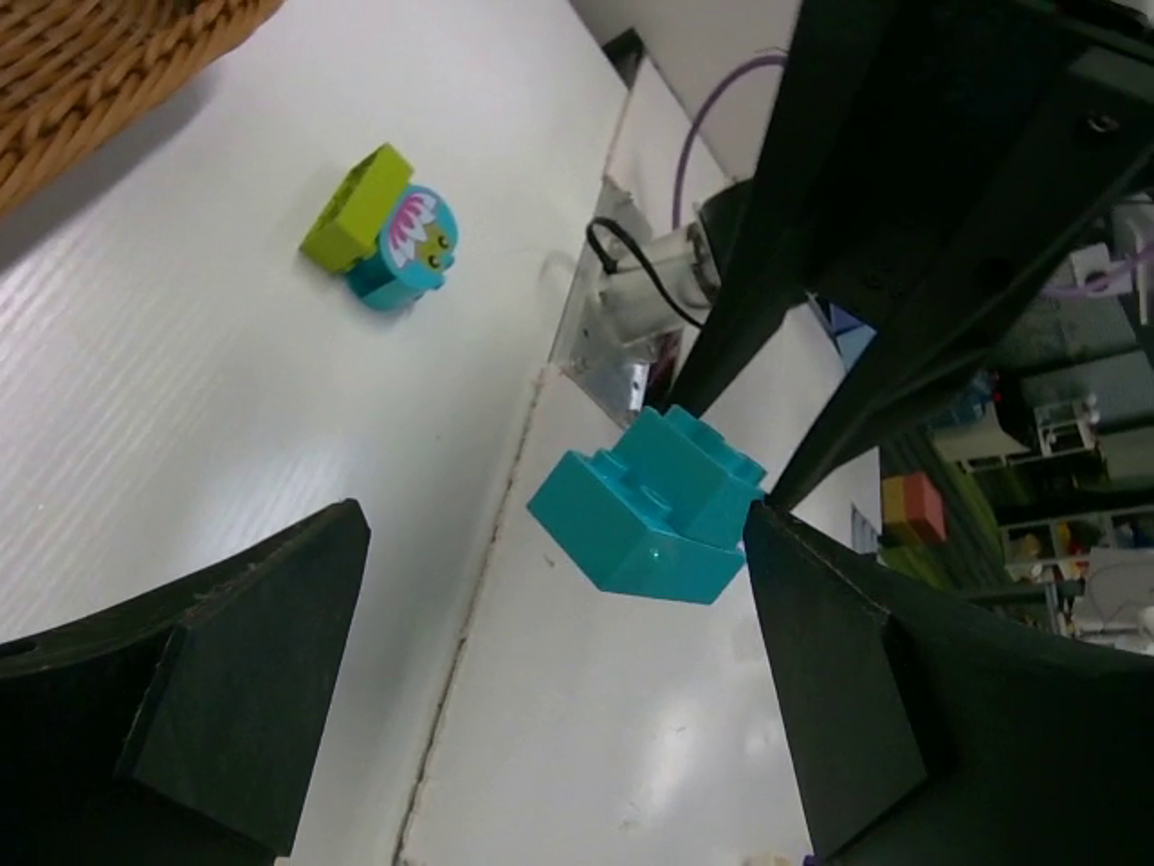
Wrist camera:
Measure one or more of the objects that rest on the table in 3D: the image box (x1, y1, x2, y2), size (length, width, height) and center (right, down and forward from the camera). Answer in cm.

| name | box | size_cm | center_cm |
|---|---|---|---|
| green toy block | [301, 144, 413, 272] | [6.2, 2.5, 3.1] | [-10.9, -10.8, 34.3] |

